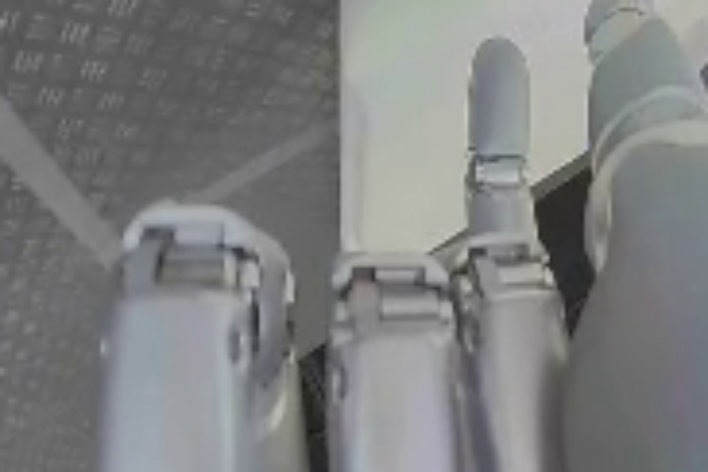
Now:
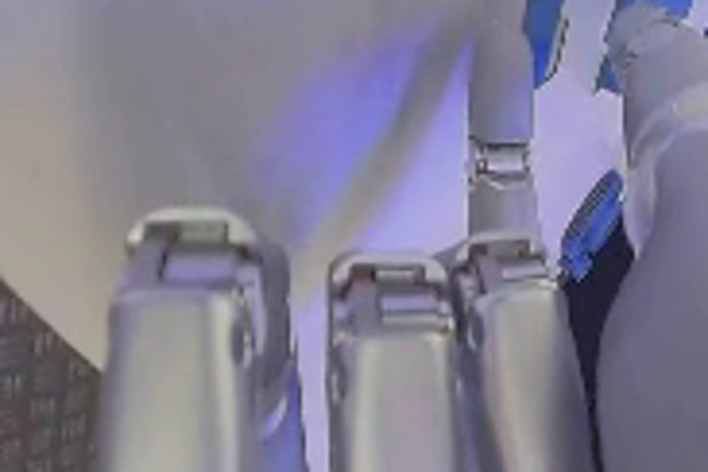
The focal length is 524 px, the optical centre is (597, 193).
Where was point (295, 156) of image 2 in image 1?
out of view
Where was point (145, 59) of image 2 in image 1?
out of view
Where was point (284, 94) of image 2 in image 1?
out of view
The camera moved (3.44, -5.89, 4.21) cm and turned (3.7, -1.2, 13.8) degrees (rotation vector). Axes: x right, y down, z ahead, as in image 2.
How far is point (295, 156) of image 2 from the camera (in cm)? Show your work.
In image 1: out of view, so can't triangulate
Depth: about 9.9 cm
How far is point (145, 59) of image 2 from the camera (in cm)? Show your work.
In image 1: out of view, so can't triangulate
Depth: about 5.9 cm
